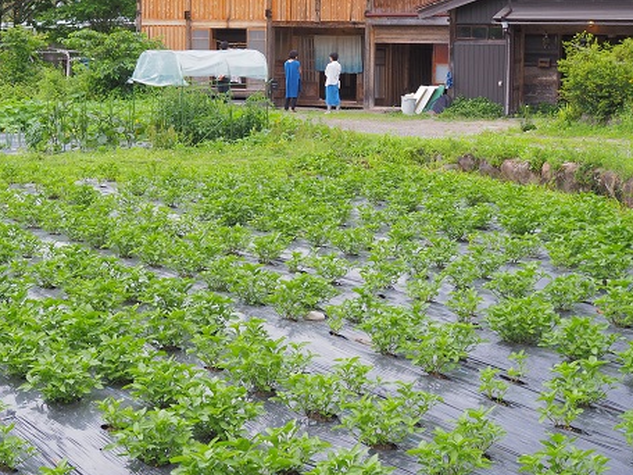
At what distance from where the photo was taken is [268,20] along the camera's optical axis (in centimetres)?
3082

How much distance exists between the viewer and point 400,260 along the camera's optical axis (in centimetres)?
996

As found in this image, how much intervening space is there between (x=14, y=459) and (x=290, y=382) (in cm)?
166

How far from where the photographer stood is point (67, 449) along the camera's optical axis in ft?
20.7

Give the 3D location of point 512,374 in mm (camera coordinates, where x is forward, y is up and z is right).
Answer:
(7379, -899, 1289)

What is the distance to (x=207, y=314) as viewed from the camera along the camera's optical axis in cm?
796

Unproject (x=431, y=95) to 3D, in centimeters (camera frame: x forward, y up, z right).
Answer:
(2715, 348, 279)

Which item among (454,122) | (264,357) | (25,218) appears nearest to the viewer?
(264,357)

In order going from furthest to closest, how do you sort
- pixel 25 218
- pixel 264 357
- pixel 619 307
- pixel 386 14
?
pixel 386 14 → pixel 25 218 → pixel 619 307 → pixel 264 357

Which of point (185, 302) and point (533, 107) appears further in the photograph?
point (533, 107)

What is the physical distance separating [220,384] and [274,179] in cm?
840

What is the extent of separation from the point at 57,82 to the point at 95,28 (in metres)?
13.9

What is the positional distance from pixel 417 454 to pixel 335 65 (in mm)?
21436

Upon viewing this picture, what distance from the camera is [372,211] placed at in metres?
12.5

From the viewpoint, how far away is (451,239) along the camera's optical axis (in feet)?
38.4

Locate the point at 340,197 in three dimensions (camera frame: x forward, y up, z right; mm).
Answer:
(13521, 483, 295)

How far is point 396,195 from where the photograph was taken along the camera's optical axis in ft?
44.0

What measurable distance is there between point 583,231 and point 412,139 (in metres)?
7.54

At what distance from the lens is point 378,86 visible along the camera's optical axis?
30615 millimetres

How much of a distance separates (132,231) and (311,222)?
2.10m

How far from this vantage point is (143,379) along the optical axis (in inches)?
257

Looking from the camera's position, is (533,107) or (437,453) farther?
(533,107)

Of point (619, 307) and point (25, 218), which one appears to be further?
point (25, 218)
